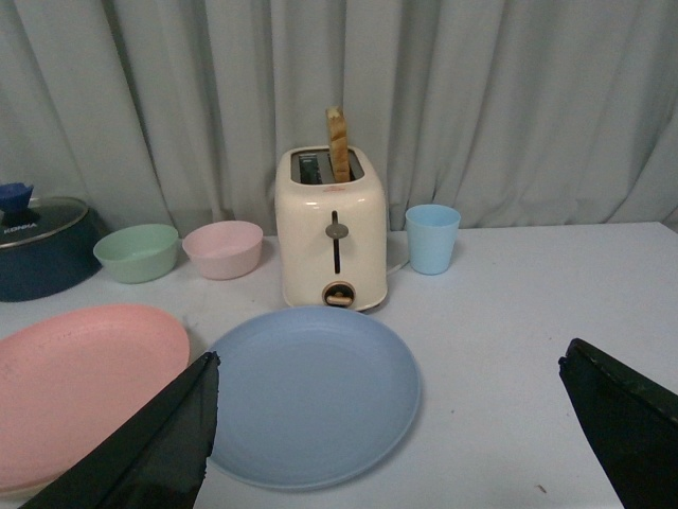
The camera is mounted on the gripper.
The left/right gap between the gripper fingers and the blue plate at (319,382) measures 3.0 centimeters left.
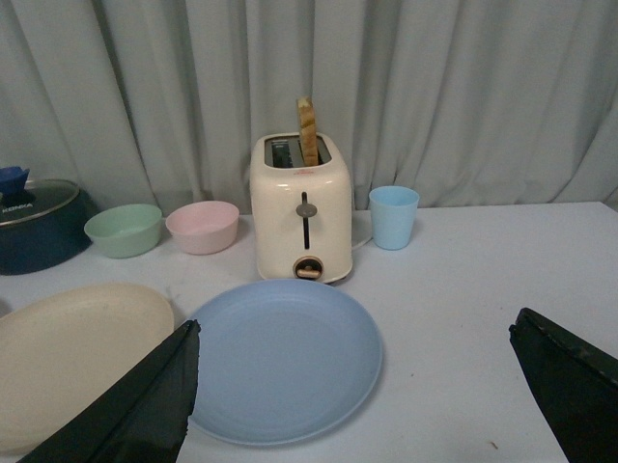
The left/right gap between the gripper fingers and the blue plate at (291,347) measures 3.0 centimeters left.
